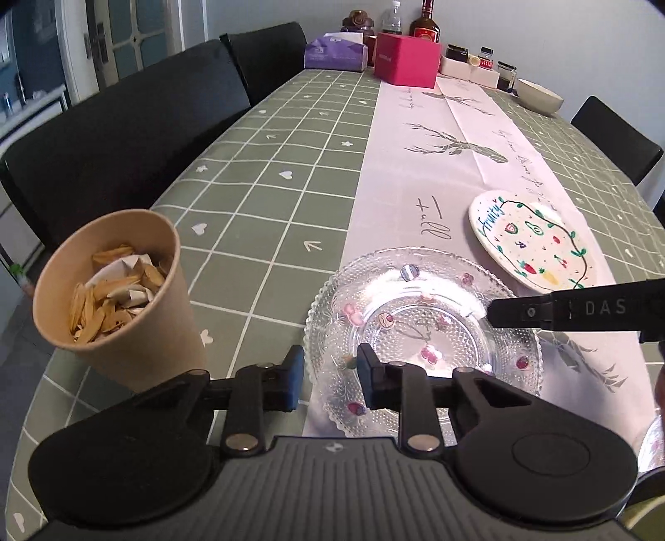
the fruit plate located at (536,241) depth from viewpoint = 252 millimeters
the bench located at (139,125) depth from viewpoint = 272 millimeters
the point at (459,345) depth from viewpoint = 177 millimeters
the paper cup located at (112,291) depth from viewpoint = 110 millimeters
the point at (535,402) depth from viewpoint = 66 millimeters
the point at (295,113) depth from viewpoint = 430 millimeters
